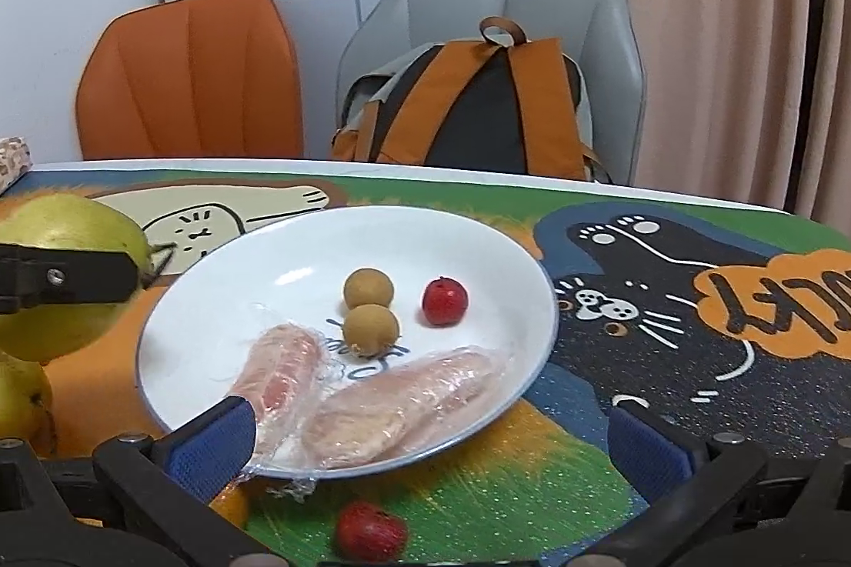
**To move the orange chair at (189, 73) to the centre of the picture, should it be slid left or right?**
Right

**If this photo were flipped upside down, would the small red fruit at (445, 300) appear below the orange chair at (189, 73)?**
No

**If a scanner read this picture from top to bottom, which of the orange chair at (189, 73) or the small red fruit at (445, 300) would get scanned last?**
The small red fruit

